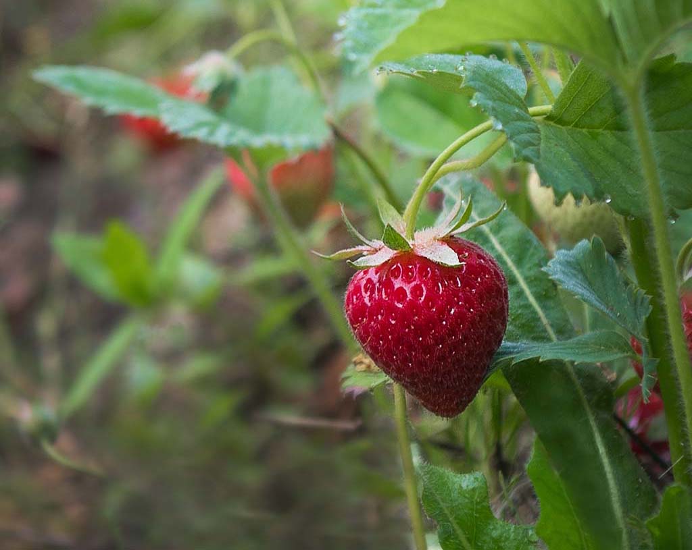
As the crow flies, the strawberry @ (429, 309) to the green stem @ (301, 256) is 9.3cm.
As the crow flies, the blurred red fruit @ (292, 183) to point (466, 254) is 16.4cm.
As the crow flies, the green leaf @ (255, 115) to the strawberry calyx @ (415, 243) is 11.8cm.
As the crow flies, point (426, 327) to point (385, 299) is 0.8cm.
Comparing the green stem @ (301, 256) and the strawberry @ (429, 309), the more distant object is the green stem.
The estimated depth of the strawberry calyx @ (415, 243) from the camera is 21.4cm.
